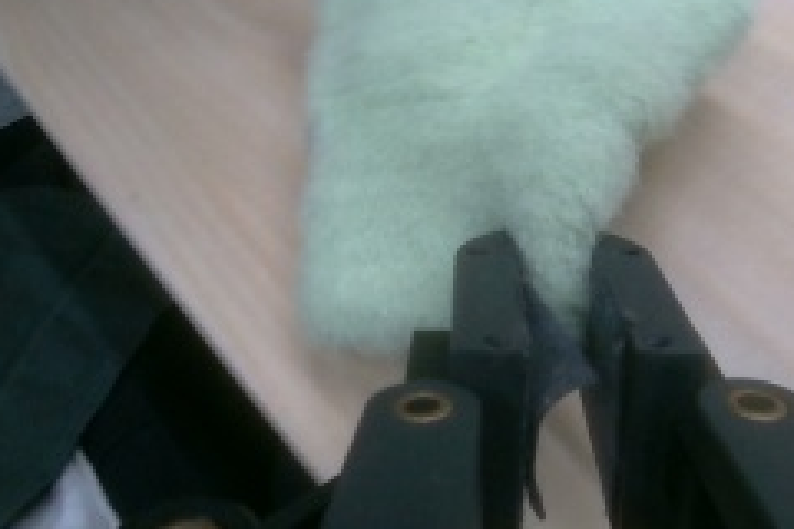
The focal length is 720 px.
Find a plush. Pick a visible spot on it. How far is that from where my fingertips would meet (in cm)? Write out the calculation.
Where the fingertips would meet: pixel (535, 283), depth ≈ 11.2 cm
Plush: pixel (517, 51), depth ≈ 10.9 cm
Ahead = object depth − fingertip depth = 10.9 − 11.2 = -0.3 cm
Right of the fingertips ≈ -0.3 cm
Down from the fingertips ≈ -3.5 cm
Distance = √(ahead² + right² + down²) = √((-0.3)² + (-0.3)² + (-3.5)²) = 3.5 cm
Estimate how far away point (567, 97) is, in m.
0.100
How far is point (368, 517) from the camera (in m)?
0.052
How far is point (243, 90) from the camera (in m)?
0.160
